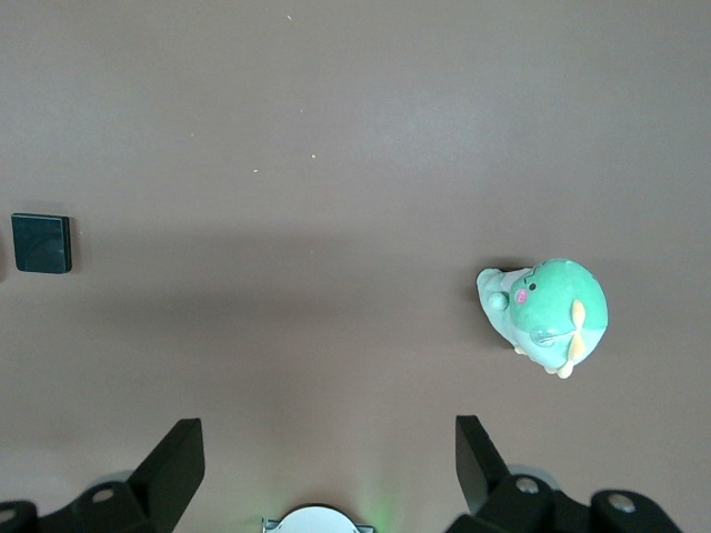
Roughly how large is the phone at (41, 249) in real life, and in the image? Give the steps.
True size ≈ 8.4 cm
Edge pixels: (41, 214), (41, 272)
Apparent size = 272 - 214 = 58 px
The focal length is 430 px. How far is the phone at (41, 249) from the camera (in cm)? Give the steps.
Depth = focal length * true size / apparent size = 430 * 8.4 / 58 = 62.3 cm
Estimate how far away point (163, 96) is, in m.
0.574
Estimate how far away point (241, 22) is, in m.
0.551
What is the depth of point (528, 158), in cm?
57.9
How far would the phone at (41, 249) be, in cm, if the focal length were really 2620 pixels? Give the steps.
Depth = focal length * true size / apparent size = 2620 * 8.4 / 58 = 379.4 cm
